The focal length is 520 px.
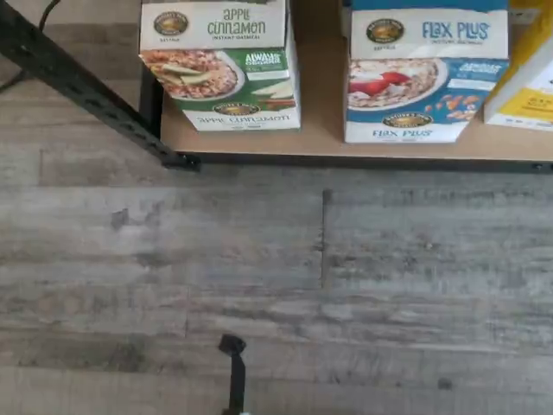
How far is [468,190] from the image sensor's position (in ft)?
2.21

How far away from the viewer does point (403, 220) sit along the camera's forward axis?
2.225ft

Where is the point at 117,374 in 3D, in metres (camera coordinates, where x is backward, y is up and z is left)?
(-0.698, -0.210, 0.221)

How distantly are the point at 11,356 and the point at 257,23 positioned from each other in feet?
1.87

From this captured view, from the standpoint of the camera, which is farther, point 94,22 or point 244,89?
point 94,22

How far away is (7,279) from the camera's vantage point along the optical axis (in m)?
0.73

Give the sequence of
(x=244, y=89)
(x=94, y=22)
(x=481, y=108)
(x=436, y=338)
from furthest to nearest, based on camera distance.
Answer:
(x=94, y=22) → (x=436, y=338) → (x=481, y=108) → (x=244, y=89)

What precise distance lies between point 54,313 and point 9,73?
1.175 feet

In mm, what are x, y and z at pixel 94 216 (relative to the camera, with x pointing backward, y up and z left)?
(-727, 1, 263)

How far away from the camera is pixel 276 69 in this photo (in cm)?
45.6

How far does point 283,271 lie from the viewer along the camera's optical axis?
687 millimetres

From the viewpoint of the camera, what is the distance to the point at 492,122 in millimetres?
597

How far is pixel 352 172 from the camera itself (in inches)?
27.31

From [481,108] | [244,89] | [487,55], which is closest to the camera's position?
[487,55]

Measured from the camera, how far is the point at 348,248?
0.68 m

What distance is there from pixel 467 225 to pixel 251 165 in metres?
0.29

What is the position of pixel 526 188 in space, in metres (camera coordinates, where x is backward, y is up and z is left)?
(-0.669, 0.037, -0.309)

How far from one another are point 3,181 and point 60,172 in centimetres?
8.6

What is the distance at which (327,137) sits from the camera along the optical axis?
2.036 feet

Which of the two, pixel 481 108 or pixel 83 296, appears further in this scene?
pixel 83 296

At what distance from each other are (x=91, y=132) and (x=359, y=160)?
38.3 cm

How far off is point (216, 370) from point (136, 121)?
1.123ft

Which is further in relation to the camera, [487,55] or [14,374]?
[14,374]
